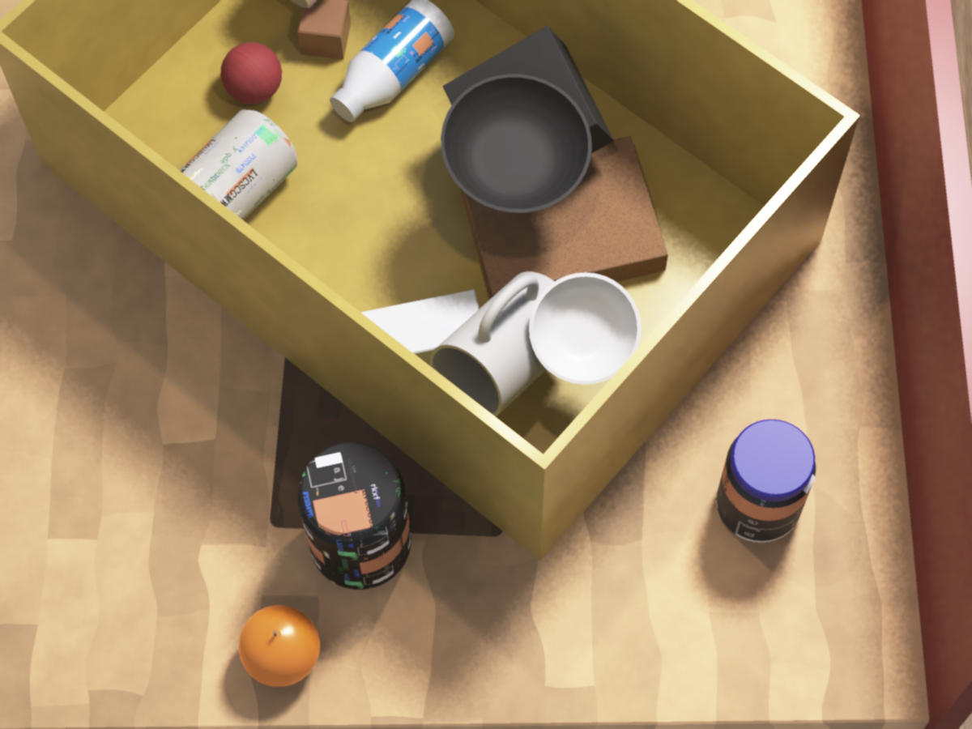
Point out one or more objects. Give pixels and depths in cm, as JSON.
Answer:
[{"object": "bottle", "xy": [393, 58], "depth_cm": 191.3}, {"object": "ball", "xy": [251, 73], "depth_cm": 190.6}]

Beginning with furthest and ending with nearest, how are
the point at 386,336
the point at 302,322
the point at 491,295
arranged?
the point at 491,295, the point at 302,322, the point at 386,336

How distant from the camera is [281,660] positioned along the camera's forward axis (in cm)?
168.5

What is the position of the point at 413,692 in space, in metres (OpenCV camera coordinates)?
(-0.060, 0.271, 1.731)

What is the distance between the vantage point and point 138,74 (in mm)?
1961

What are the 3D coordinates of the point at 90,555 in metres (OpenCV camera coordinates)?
(-0.337, 0.162, 1.781)

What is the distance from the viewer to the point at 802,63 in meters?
1.97

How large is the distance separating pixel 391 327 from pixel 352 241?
0.382 ft

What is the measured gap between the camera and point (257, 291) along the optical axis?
1.75 metres

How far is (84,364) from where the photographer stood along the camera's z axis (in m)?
1.85

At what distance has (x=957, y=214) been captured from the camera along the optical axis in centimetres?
162.3

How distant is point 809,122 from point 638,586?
413 mm

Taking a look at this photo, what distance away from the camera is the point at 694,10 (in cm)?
173.5

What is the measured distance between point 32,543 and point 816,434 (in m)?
0.68

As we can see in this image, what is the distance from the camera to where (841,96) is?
6.414 ft

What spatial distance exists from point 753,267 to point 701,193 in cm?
19.8

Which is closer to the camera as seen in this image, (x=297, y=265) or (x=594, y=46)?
(x=297, y=265)

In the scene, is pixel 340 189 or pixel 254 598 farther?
pixel 340 189
